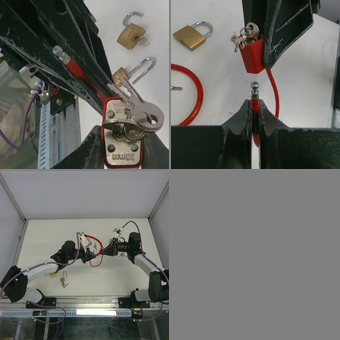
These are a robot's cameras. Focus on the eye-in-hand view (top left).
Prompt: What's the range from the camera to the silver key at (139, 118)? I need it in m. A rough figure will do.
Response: 0.12 m from the camera.

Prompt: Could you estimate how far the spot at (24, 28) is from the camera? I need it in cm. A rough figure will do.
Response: 18 cm from the camera.

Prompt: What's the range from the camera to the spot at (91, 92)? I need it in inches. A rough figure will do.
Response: Its depth is about 7 in.

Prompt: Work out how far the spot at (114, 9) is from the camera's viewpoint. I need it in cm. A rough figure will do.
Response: Depth: 62 cm.

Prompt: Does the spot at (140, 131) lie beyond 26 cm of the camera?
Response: No.

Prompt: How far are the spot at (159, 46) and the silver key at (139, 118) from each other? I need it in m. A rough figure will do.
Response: About 0.36 m.

